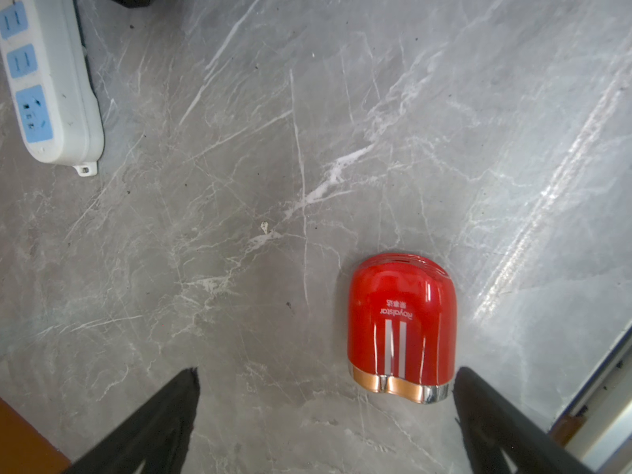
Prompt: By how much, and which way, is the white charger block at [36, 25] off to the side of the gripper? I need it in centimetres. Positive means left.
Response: 19.0

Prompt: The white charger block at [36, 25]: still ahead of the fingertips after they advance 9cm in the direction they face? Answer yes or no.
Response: yes

